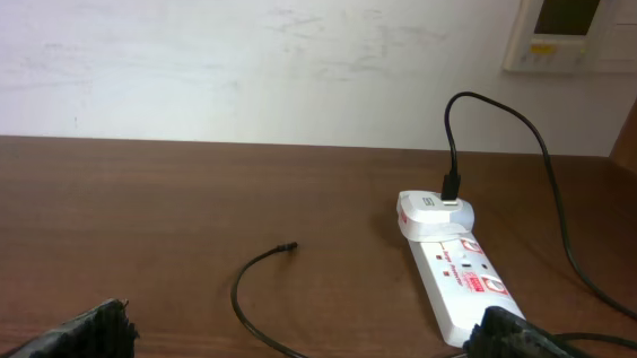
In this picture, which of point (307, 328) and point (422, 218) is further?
point (422, 218)

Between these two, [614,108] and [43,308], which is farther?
[614,108]

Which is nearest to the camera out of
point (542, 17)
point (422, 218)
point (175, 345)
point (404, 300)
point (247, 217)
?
point (175, 345)

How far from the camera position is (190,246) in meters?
0.376

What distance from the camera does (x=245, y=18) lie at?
0.530 m

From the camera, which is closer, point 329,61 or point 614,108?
point 329,61

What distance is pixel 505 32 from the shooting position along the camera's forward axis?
0.555 metres

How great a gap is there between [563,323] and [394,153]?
0.355 metres

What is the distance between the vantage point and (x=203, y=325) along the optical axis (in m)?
0.291

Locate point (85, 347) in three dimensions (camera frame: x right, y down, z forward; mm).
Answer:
(-48, 35, 73)

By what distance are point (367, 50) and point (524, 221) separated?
0.323 m

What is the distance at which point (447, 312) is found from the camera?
0.292m

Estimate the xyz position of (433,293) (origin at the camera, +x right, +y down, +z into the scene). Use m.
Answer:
(0.100, 0.100, 0.320)

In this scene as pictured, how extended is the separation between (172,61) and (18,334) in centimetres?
41.1

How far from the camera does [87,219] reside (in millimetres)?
406

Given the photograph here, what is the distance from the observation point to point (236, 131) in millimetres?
610

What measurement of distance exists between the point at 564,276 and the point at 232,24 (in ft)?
1.703

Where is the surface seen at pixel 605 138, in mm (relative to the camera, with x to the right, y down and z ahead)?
(495, -70, 645)

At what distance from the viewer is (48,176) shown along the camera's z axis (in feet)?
1.593

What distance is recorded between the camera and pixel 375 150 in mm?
621

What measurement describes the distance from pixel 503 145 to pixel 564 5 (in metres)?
0.221

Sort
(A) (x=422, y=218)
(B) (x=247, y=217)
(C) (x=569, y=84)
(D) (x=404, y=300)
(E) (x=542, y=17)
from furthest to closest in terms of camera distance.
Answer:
1. (C) (x=569, y=84)
2. (E) (x=542, y=17)
3. (B) (x=247, y=217)
4. (A) (x=422, y=218)
5. (D) (x=404, y=300)

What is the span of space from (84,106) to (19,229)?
0.868 feet
